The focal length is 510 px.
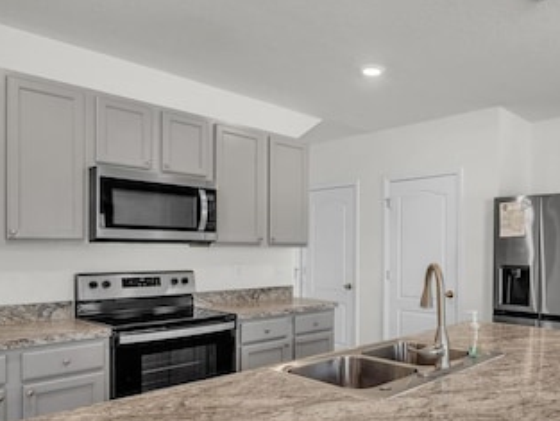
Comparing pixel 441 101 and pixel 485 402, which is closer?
pixel 485 402

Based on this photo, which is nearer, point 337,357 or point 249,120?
point 337,357

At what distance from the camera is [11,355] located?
261 centimetres

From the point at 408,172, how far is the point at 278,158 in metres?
1.42

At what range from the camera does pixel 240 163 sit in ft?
12.7

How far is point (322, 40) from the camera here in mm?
3077

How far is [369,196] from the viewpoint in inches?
203

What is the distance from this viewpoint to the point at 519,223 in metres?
3.66

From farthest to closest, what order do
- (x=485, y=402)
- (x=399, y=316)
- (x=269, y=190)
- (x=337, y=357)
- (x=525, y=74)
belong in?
(x=399, y=316)
(x=269, y=190)
(x=525, y=74)
(x=337, y=357)
(x=485, y=402)

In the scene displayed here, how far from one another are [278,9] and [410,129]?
95.3 inches

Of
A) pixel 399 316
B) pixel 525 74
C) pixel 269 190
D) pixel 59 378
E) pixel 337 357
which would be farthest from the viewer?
pixel 399 316

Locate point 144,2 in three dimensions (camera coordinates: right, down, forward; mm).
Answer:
(-635, -1023, 2844)

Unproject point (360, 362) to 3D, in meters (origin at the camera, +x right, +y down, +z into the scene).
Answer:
(0.30, 0.55, 1.80)

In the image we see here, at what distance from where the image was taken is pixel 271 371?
5.45 feet

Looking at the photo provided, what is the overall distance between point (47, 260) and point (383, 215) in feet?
9.37

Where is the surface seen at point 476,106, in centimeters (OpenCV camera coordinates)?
(165, -87, 410)

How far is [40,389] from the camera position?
105 inches

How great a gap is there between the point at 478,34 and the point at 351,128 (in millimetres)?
2304

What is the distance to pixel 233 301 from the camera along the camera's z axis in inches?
160

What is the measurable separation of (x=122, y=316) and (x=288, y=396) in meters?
2.21

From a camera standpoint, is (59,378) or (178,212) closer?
(59,378)

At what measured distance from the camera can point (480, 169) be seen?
4164mm

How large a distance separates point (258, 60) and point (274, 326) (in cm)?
176
